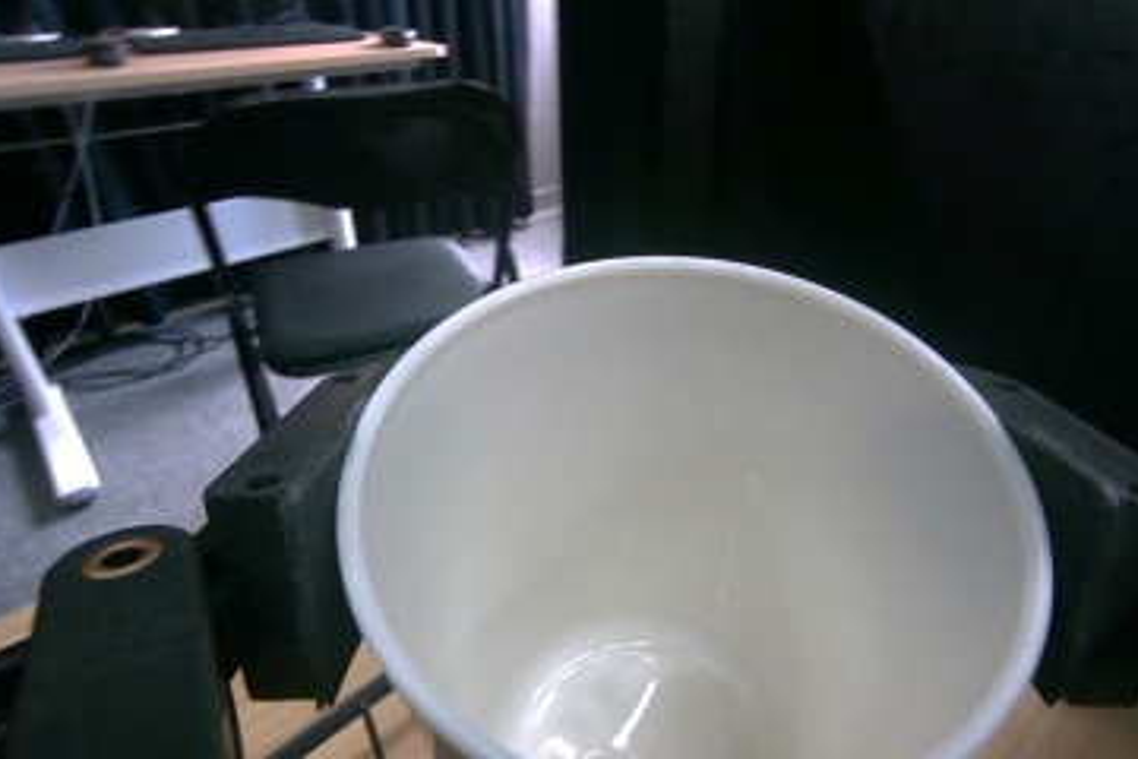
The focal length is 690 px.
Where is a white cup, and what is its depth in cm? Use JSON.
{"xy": [697, 536], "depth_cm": 11.7}
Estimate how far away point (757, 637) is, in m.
0.117
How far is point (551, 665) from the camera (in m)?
0.127
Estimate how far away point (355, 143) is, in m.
0.850
